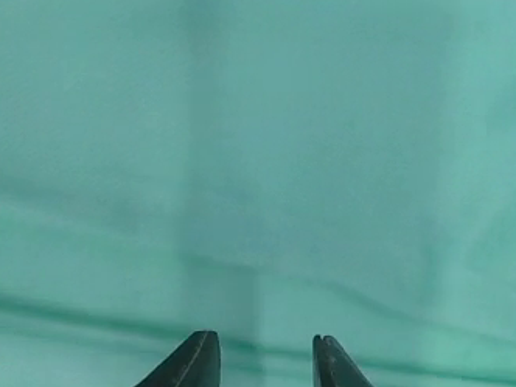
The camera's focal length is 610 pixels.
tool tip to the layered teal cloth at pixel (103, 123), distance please Roughly 3.5 in
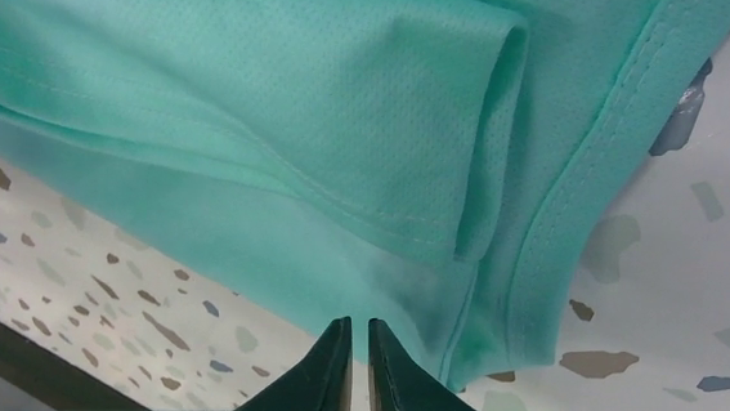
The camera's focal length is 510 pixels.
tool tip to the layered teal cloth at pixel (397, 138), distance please Roughly 2.6 in
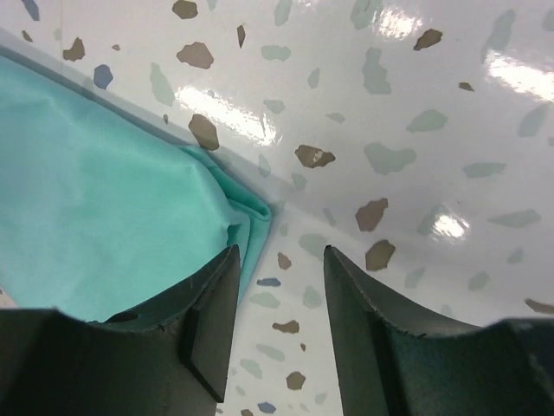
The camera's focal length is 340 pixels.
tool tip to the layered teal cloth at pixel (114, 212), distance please Roughly 4.7 in
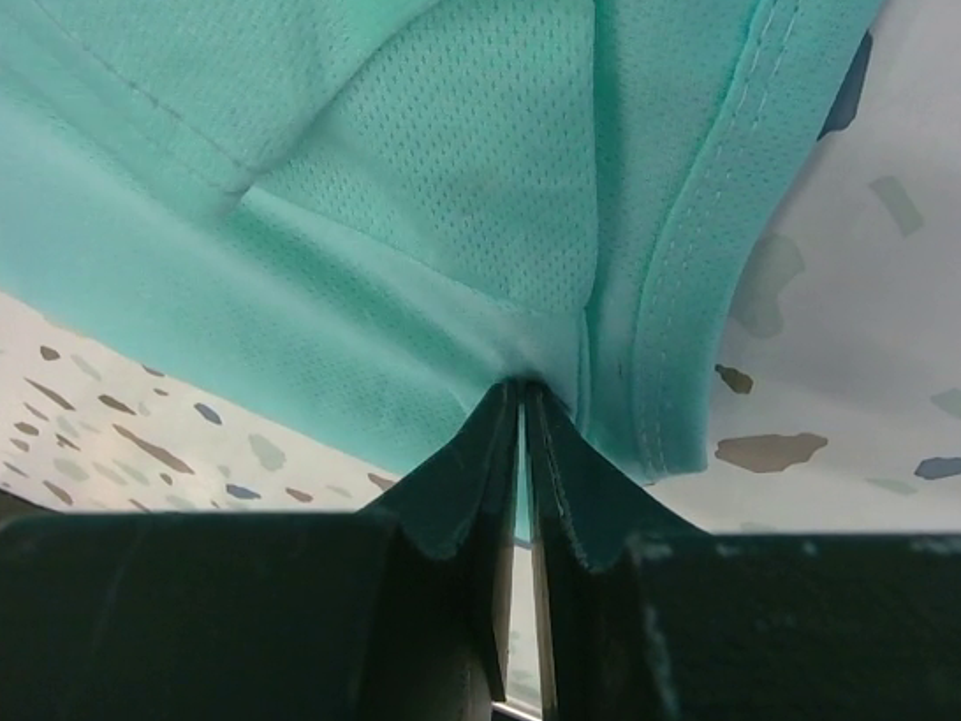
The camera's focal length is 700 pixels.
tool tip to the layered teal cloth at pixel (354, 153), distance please Roughly 2.7 in
